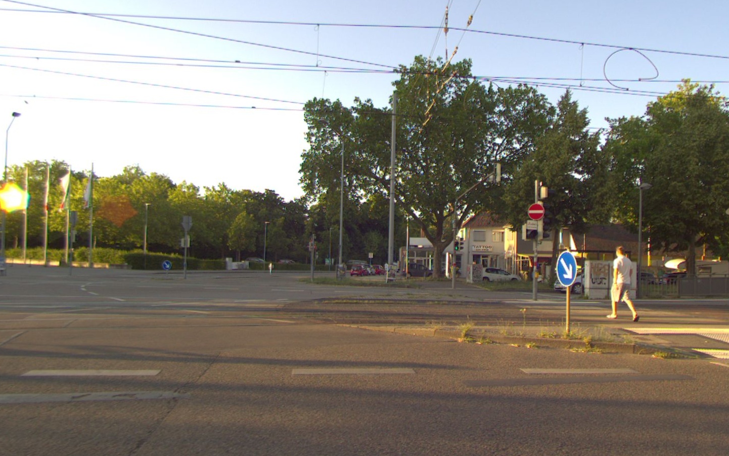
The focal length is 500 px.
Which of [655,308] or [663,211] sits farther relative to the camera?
[663,211]

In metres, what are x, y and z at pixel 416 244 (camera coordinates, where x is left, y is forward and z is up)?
(-6.89, 65.27, -2.10)

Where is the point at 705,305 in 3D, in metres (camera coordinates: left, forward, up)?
(-11.05, 15.70, -2.41)

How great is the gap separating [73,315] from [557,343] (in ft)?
30.0

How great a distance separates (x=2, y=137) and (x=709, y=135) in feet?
154

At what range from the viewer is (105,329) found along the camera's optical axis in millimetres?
8199

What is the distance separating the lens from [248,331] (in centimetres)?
847

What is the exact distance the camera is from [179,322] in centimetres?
912

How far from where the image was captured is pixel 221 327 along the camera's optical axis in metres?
8.74

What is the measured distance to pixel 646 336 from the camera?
897 centimetres

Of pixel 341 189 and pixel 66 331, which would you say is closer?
pixel 66 331

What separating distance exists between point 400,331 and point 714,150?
3119 cm

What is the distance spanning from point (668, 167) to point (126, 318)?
3415cm

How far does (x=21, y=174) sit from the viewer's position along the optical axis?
236ft

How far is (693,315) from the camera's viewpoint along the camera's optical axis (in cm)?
1238

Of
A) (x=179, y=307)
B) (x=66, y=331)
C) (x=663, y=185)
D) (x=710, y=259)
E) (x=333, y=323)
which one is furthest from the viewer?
(x=710, y=259)

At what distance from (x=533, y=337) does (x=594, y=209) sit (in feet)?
80.4

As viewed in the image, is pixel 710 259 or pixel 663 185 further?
pixel 710 259

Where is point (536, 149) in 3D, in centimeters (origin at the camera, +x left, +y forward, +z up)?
(-1122, 3234, 492)

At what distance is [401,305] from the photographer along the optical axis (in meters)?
13.1

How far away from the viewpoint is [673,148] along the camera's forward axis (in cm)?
3327

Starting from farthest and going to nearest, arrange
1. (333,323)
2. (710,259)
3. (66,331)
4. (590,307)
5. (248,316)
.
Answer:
(710,259) → (590,307) → (248,316) → (333,323) → (66,331)

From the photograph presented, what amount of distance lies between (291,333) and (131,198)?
70.3 metres
